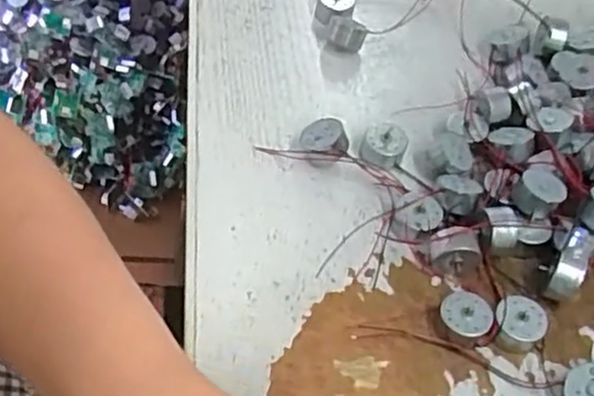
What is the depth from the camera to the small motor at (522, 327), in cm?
31.2
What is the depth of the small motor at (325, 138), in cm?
36.0
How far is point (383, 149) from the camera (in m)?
0.355
